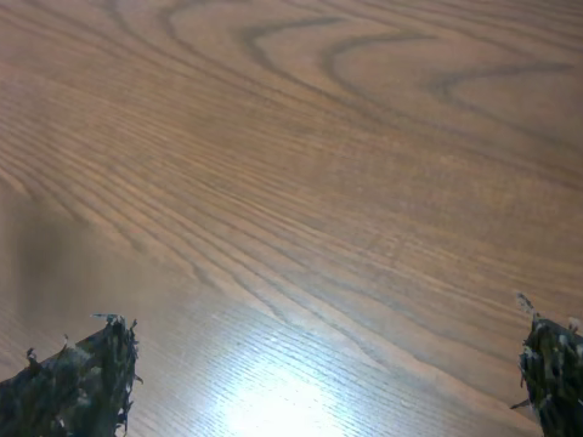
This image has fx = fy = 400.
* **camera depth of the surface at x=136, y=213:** 0.433 m
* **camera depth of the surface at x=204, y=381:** 0.386 m
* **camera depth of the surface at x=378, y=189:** 0.345 m
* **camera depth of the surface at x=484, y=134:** 0.318 m
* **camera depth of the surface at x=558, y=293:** 0.288 m
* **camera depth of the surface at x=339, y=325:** 0.345 m
